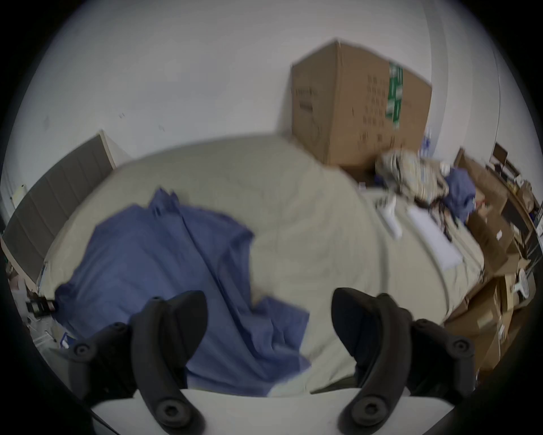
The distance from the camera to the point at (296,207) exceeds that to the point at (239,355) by 0.230 metres.
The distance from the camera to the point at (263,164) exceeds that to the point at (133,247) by 0.283 metres.
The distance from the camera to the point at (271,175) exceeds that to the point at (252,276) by 0.257 metres.
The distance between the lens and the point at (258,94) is 0.833 metres.
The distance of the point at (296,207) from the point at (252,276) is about 0.206 metres.
